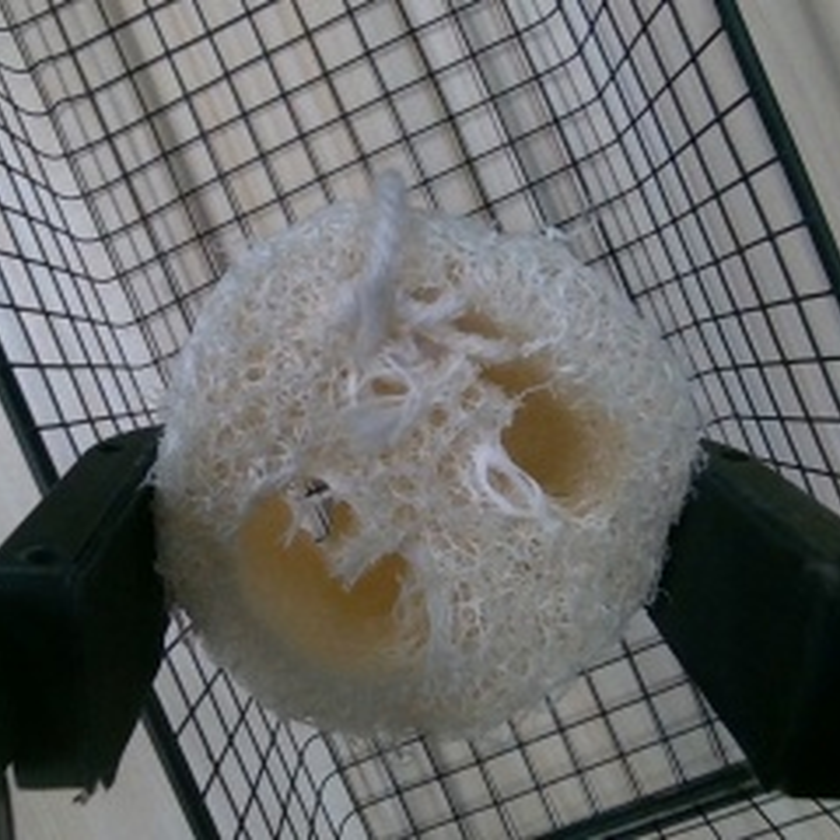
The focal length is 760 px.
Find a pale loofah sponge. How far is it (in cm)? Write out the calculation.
Pixel: (432, 442)
Endpoints: (324, 725), (502, 234)
Apparent span = sqrt((502 - 324)^2 + (725 - 234)^2) = 522 px
Real span: about 5.0 cm
Distance = focal length * real span / apparent span = 760 * 5.0 / 522 = 7.3 cm
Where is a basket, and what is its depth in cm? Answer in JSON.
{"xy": [120, 131], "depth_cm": 21.8}
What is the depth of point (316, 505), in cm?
7.3
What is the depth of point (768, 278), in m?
0.203
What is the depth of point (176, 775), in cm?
14.3
